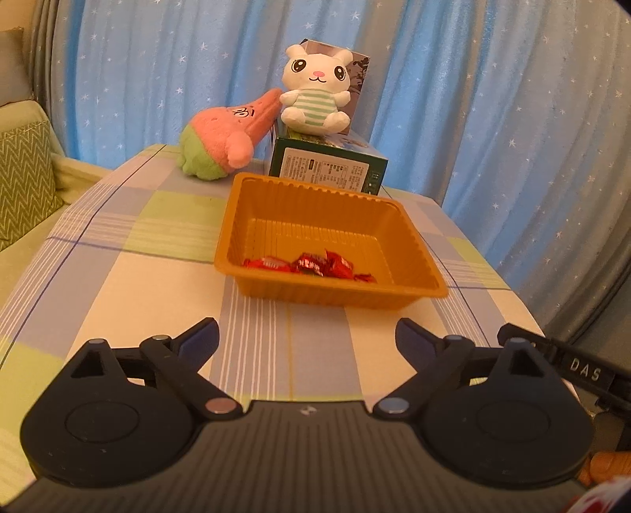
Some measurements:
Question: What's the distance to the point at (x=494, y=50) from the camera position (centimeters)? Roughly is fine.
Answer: 57

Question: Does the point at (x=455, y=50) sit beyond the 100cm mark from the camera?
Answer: Nope

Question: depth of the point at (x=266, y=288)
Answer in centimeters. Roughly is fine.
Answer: 32

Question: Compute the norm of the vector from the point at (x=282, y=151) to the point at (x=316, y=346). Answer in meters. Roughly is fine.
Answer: 0.32

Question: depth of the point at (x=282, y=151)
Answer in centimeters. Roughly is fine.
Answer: 47

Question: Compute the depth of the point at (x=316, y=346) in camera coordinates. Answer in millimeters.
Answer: 304

